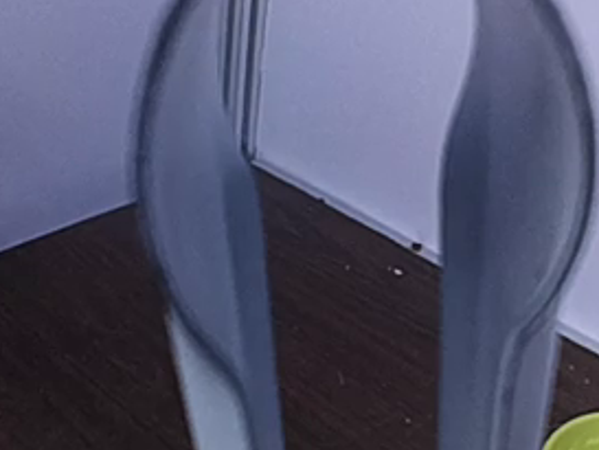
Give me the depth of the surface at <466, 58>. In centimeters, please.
52.4cm
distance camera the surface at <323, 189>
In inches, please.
26.3in
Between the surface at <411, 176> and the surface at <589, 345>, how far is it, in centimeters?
19.3cm
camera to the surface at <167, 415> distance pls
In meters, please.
0.401m
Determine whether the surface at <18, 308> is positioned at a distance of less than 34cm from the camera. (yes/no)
no
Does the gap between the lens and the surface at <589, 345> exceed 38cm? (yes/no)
yes
